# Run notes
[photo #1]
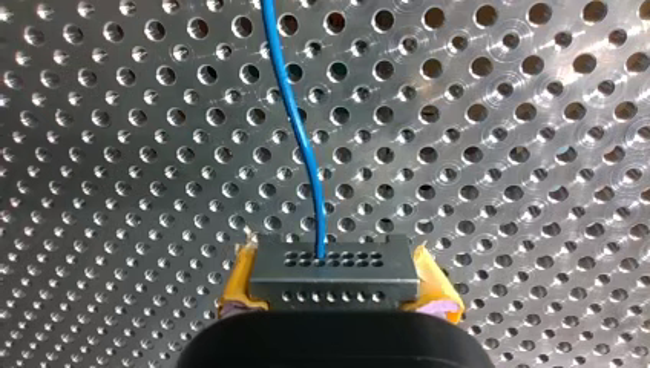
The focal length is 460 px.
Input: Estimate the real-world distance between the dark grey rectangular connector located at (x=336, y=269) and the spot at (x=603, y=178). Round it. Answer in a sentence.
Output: I get 6 inches.
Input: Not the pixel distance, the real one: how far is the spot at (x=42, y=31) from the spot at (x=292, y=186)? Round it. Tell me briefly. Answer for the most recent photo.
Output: About 5 inches, straight-line.
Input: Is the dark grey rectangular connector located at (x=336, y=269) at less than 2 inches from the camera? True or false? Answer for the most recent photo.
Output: false
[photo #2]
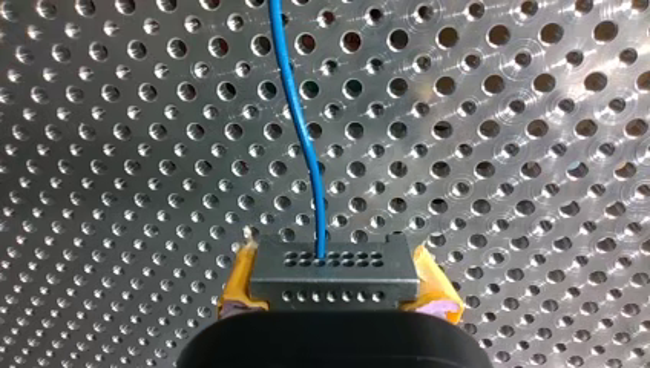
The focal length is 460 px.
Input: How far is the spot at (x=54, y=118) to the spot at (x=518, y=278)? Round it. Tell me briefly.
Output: Best guess: 10 inches.
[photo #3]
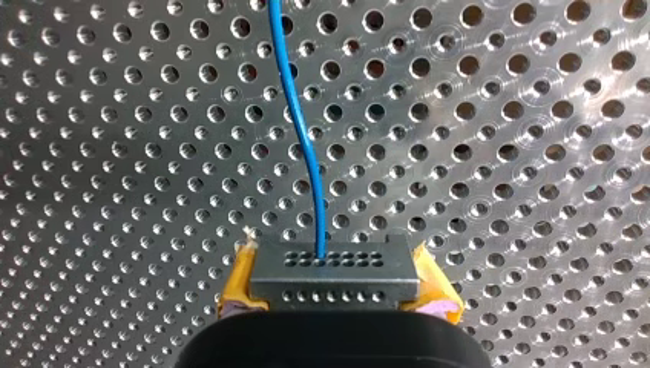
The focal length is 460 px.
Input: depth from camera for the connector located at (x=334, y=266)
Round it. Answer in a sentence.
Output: I'd say 5 inches.
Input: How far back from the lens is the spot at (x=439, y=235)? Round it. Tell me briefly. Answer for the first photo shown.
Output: Around 9 inches.
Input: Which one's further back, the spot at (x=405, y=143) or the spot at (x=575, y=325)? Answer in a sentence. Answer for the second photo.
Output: That would be the spot at (x=575, y=325).
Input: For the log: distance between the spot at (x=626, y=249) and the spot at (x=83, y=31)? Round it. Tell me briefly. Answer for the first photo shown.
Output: About 11 inches.
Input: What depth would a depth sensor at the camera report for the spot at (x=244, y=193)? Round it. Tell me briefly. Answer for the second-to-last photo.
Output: About 10 inches from the camera.
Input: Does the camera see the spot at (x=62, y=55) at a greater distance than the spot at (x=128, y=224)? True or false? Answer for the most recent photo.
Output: false
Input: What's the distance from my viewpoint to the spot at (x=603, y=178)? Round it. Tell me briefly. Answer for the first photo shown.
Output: Around 8 inches.
